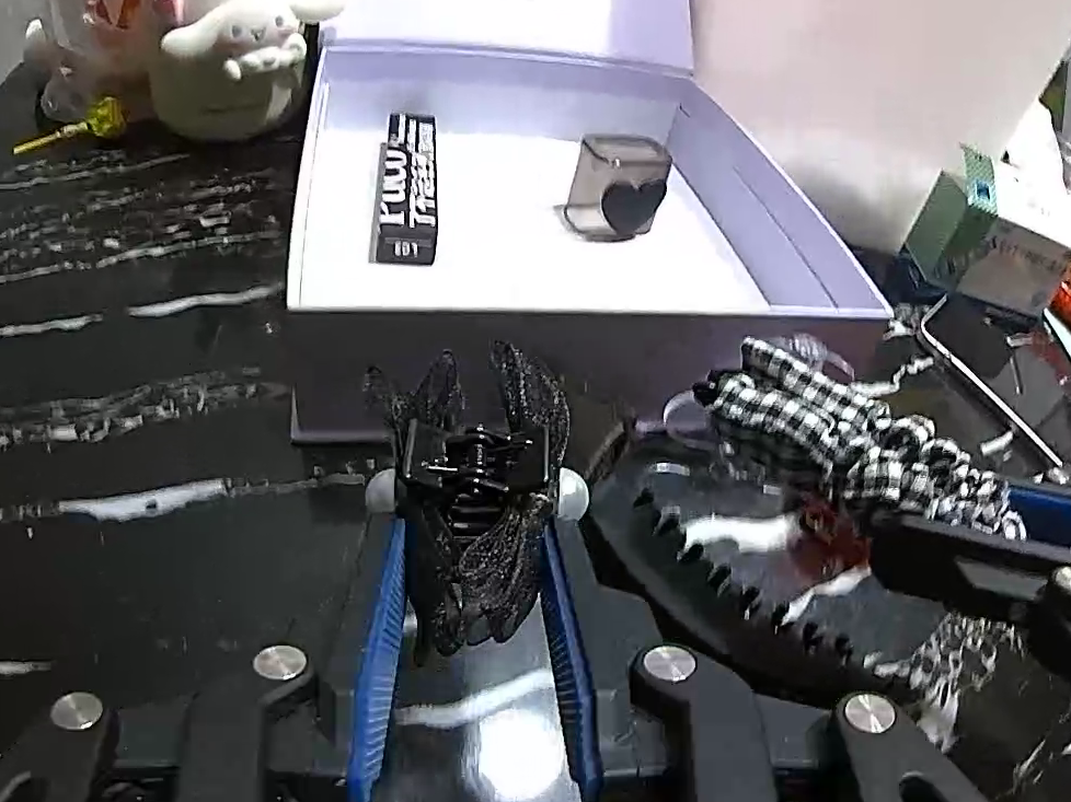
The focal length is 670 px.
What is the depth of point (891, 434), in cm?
13.6
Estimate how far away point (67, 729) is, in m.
0.061
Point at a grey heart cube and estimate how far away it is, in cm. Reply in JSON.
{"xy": [619, 192], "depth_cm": 30.4}
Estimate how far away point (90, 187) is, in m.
0.320
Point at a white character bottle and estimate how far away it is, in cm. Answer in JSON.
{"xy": [230, 60], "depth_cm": 30.1}
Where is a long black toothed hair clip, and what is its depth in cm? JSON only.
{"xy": [690, 574], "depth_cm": 18.5}
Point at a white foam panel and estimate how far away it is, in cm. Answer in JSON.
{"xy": [854, 6], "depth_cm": 29.1}
